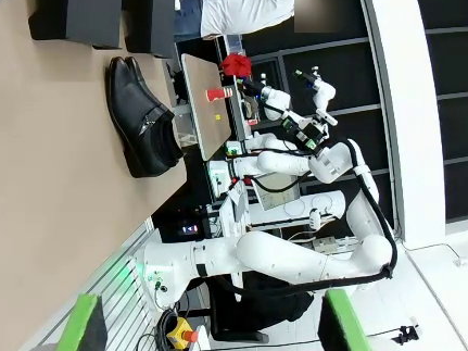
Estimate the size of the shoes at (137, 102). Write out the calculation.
True size: about 26.5 cm
Endpoints: (122, 58), (162, 173)
Size in the image = sqrt((162 - 122)^2 + (173 - 58)^2) = 122 px
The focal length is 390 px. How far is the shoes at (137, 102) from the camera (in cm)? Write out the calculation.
Depth = focal length * true size / size in the image = 390 * 26.5 / 122 = 84.7 cm
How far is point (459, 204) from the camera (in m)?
3.788
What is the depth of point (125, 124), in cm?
79.4
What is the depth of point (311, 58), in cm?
398.3
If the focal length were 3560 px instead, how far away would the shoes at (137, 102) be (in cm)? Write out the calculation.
Depth = focal length * true size / size in the image = 3560 * 26.5 / 122 = 773.3 cm
